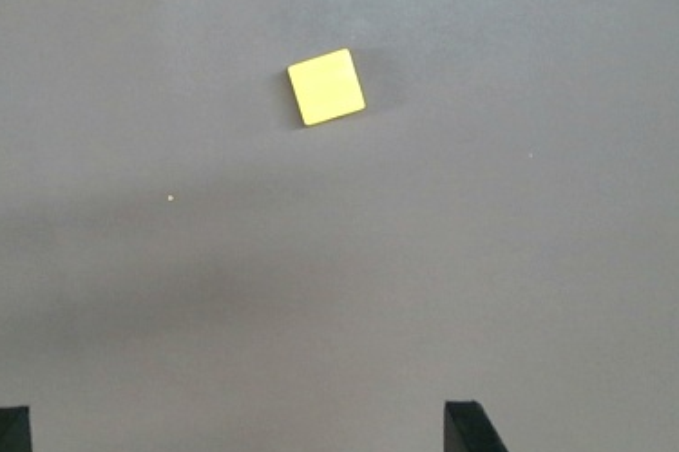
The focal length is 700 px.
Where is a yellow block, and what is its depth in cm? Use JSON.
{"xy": [326, 85], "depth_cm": 55.6}
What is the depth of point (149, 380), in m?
0.632
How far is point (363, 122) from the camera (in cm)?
59.5
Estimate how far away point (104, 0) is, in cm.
58.8
